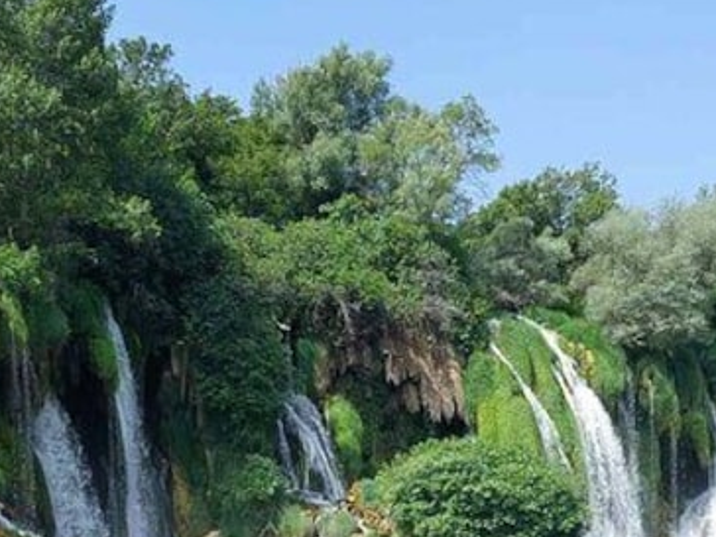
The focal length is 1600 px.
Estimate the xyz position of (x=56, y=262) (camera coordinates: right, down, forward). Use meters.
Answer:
(-8.11, -0.16, 42.88)

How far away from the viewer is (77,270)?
149 ft

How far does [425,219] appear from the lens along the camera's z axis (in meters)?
59.1

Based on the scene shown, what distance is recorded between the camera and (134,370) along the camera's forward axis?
45702mm

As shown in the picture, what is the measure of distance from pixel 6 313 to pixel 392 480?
11659 mm

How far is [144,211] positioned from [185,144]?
1609 centimetres

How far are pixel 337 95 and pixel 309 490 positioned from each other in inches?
963

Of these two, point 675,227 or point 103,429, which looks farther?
point 675,227

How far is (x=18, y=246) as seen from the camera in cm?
4161

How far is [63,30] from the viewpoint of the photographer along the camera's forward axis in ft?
148

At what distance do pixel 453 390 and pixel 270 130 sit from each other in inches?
721

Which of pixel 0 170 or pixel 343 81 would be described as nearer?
pixel 0 170

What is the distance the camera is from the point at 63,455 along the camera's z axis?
4135 cm

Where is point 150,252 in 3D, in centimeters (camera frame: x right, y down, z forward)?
(-616, -47, 4744)

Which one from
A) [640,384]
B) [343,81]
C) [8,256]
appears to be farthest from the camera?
[343,81]

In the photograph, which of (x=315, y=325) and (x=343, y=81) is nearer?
(x=315, y=325)

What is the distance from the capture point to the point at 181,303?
47212mm

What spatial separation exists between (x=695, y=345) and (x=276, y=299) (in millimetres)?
16678

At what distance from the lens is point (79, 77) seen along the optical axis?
1756 inches

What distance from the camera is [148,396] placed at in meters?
46.3

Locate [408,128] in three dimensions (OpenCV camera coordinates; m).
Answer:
(1.92, -5.37, 61.79)

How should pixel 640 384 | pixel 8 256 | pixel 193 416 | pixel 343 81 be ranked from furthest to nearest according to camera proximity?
pixel 343 81 → pixel 640 384 → pixel 193 416 → pixel 8 256

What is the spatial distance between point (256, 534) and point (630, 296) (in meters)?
17.5
